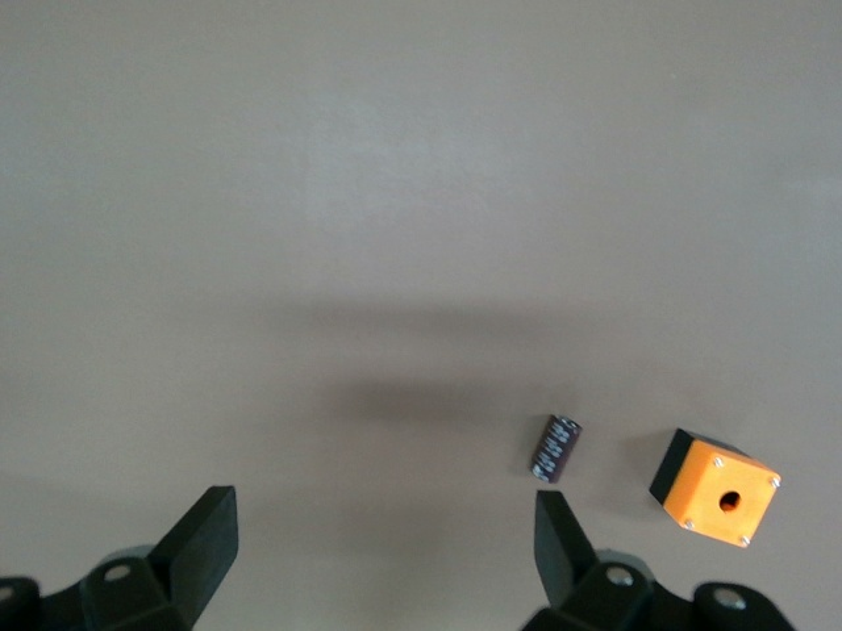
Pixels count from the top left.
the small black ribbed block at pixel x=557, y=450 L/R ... right
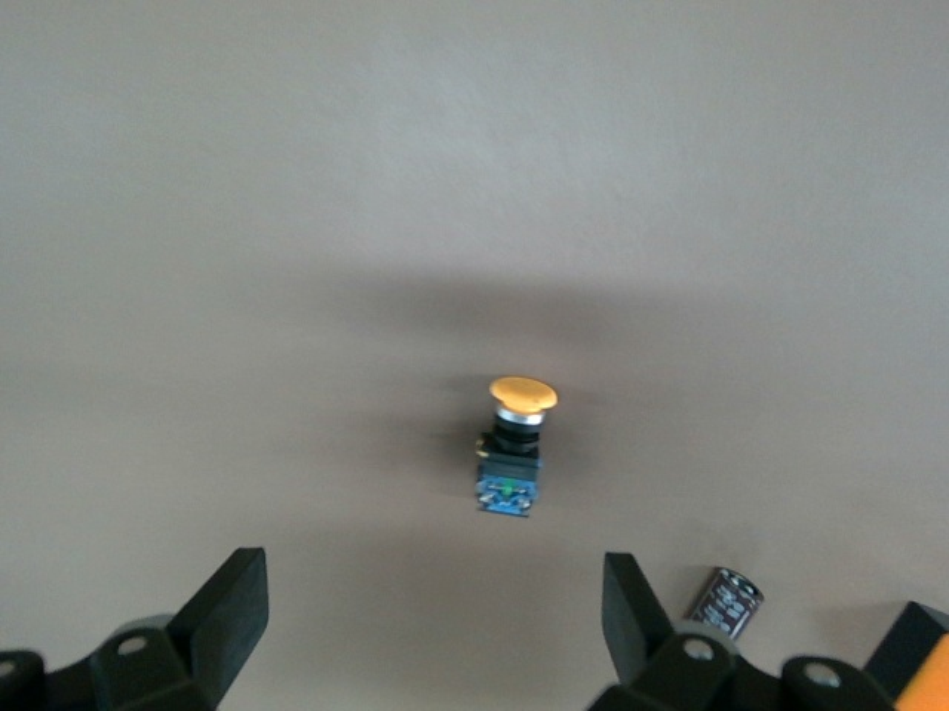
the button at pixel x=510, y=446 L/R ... right
